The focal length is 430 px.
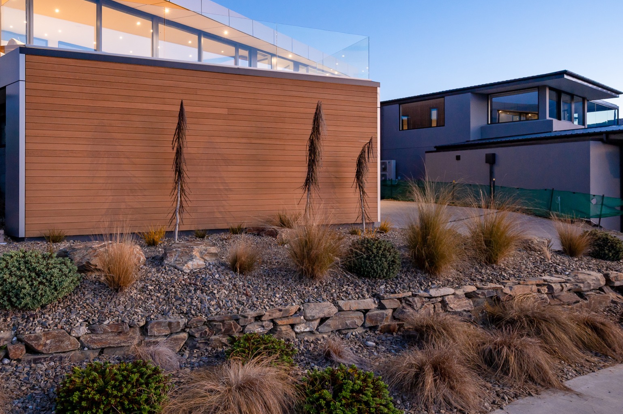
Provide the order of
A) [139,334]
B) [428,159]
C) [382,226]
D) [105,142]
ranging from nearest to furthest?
[139,334] < [105,142] < [382,226] < [428,159]

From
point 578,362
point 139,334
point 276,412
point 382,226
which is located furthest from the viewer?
point 382,226

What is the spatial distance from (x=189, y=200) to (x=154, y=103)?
6.01 ft

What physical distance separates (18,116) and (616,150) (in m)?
16.8

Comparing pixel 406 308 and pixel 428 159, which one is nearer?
pixel 406 308

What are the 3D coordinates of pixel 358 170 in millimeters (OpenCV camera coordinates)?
(870, -737, 8625)

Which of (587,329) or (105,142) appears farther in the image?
(105,142)

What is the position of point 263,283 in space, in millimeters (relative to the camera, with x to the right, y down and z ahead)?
(-582, 875, 5017)

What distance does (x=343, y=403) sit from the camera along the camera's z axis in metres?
3.15

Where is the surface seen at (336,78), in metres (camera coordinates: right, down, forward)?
(0.48, -2.73, 9.10)

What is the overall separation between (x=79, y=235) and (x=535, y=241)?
739 cm

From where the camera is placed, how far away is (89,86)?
6.64 meters

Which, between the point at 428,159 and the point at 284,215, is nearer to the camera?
the point at 284,215

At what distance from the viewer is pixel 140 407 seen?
2.83 metres

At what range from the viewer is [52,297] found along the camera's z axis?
150 inches

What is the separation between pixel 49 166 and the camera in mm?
6345

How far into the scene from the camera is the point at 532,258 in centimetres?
710

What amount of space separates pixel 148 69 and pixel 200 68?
943 millimetres

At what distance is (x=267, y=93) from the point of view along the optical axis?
8296 millimetres

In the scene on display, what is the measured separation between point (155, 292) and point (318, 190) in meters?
4.96

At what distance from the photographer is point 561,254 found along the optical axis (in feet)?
25.1

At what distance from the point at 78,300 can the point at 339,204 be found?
5999mm

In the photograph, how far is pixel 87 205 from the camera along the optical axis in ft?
22.0
